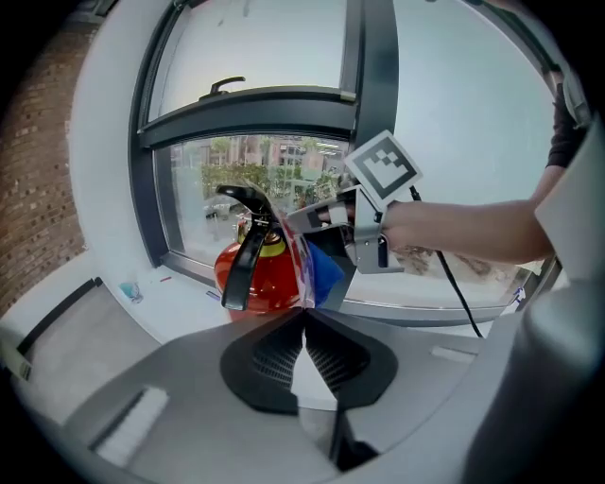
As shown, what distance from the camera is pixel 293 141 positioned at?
1.255ft

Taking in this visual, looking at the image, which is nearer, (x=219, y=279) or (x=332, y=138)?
(x=219, y=279)

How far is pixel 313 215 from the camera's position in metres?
0.168

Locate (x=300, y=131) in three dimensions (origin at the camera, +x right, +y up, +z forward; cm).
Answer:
(-0.3, 29.8, 33.9)

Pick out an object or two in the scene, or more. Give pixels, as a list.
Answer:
- window ledge [175,294]
- fire extinguisher [253,277]
- clear sleeve [304,267]

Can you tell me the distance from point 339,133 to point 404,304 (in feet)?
2.383

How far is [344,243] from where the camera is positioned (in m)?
0.206

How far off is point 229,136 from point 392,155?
517 mm

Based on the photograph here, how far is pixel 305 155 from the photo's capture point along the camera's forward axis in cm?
39.7

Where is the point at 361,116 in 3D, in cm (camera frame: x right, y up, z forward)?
(11.8, 24.1, 21.6)

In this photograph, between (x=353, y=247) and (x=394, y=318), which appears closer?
(x=353, y=247)

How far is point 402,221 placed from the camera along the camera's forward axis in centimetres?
14.8

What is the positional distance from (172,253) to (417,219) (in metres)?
1.022

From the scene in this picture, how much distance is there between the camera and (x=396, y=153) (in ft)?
0.387

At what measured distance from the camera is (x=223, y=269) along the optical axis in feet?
0.487

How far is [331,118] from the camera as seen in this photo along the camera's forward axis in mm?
262

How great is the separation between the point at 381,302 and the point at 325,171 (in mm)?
581

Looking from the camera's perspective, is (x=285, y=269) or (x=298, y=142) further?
(x=298, y=142)
